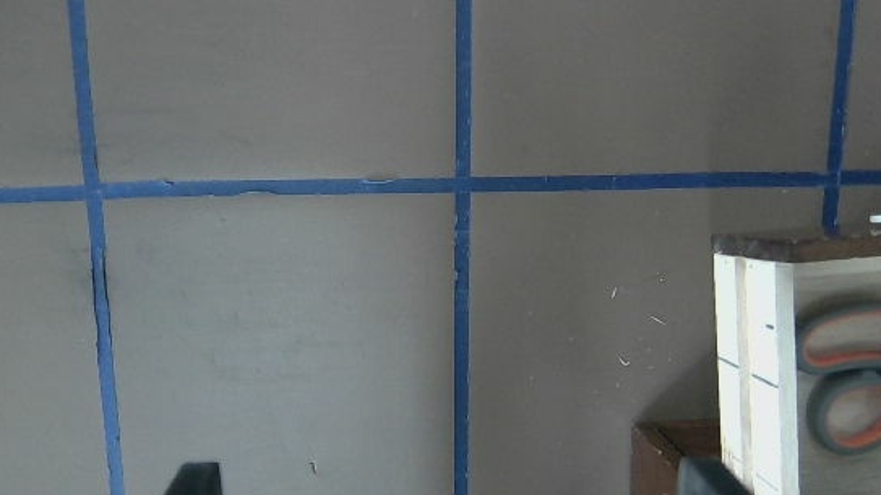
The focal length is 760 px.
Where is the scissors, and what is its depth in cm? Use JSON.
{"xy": [849, 346], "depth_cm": 38.1}
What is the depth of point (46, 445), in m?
0.522
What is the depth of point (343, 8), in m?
0.471
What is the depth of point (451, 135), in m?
0.485
